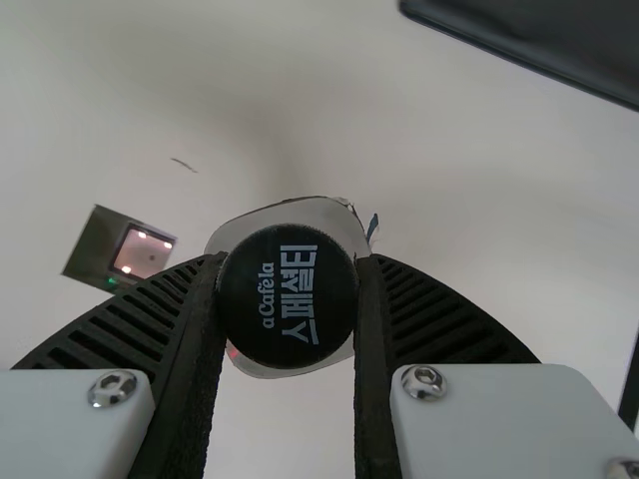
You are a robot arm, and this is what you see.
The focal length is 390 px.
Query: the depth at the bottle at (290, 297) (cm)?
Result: 10.0 cm
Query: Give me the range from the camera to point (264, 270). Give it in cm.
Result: 10.0 cm
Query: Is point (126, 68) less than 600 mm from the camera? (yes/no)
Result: Yes
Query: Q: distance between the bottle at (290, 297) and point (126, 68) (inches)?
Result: 12.1 in
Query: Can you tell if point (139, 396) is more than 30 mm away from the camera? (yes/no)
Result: Yes
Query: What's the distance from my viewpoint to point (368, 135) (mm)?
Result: 326 mm
